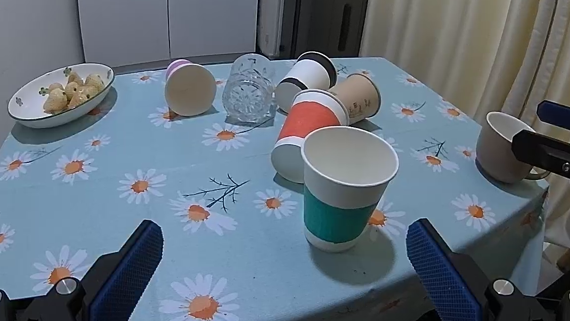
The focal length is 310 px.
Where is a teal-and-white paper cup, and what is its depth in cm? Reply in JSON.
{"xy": [349, 165], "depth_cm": 25.9}
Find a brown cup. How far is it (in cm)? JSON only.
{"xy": [357, 92], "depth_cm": 40.5}
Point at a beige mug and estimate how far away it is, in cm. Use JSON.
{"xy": [497, 161], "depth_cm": 33.3}
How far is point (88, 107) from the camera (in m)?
0.378
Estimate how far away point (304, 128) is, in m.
0.313
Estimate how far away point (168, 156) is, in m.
0.346
